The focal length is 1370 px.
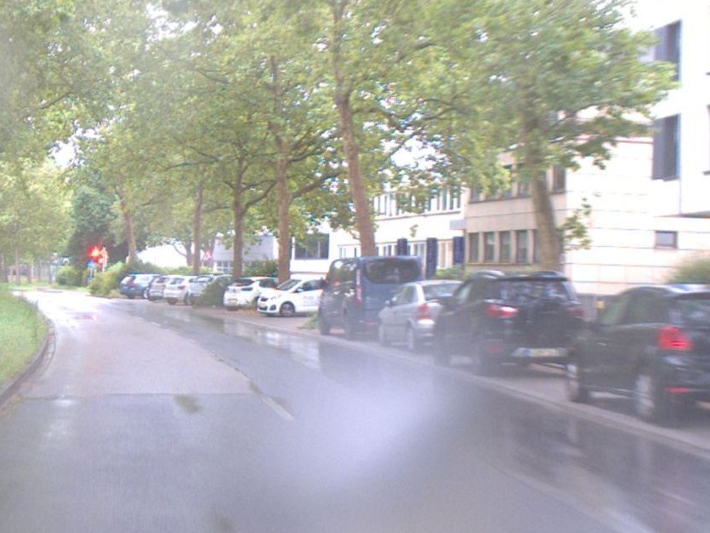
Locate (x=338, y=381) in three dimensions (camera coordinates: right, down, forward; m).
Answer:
(-0.26, 1.68, 21.25)

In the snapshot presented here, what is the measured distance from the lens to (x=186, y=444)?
12848 millimetres

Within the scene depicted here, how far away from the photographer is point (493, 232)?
211ft

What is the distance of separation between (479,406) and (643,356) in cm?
703

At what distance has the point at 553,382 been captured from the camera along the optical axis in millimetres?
20680

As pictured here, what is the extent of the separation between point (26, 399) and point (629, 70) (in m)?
15.8

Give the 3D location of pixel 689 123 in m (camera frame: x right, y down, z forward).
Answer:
(11.03, -4.51, 46.87)

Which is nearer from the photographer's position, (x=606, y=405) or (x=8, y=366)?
(x=606, y=405)

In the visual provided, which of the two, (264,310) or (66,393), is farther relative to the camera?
(264,310)

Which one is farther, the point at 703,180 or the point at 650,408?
the point at 703,180

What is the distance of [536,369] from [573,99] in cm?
663

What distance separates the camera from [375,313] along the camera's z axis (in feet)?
110

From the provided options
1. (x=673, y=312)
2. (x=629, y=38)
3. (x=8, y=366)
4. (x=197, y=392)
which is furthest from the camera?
(x=629, y=38)

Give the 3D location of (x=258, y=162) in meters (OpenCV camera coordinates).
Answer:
(-4.37, -4.49, 61.97)

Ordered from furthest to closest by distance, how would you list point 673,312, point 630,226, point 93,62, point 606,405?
1. point 630,226
2. point 93,62
3. point 606,405
4. point 673,312

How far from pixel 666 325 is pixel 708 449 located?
2.40 meters

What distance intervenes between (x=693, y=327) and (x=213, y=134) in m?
46.7

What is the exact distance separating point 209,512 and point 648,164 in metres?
52.1

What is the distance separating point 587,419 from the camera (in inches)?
597

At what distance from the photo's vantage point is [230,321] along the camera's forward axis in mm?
56574

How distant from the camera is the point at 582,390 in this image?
58.4 ft

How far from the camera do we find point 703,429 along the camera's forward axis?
14796mm

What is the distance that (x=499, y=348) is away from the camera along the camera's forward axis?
21666 millimetres
